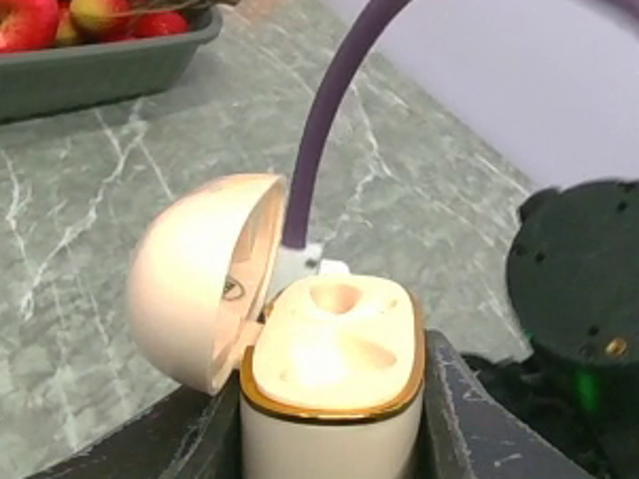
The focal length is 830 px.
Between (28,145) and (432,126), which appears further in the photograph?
(432,126)

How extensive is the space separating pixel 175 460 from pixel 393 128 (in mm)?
708

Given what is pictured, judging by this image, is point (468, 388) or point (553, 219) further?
point (553, 219)

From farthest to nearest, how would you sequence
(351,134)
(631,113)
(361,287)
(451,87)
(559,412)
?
(451,87) > (631,113) > (351,134) > (559,412) > (361,287)

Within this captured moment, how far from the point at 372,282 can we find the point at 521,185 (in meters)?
0.702

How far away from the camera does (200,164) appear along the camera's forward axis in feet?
1.977

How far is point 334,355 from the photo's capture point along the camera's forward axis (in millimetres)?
109

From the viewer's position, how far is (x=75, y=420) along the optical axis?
403 mm

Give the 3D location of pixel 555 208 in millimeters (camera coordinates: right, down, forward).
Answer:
(65, -9, 226)

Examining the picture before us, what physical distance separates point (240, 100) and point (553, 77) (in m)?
0.330

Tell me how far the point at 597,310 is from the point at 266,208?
0.119 meters

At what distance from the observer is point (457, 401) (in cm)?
10.4

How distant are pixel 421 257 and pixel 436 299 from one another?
45 mm

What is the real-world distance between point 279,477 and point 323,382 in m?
0.013

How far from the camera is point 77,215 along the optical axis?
20.12 inches

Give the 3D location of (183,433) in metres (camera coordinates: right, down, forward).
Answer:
(-0.015, 0.022, 0.095)

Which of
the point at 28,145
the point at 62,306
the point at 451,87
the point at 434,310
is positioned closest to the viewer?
the point at 62,306

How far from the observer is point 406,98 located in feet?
2.764

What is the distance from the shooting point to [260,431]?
0.101m

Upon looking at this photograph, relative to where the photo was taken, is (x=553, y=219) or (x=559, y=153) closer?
(x=553, y=219)

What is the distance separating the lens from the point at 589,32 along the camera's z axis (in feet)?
2.596

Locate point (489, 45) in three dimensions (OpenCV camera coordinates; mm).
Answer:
(178, -203, 860)

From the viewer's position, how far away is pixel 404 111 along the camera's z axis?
2.683 feet
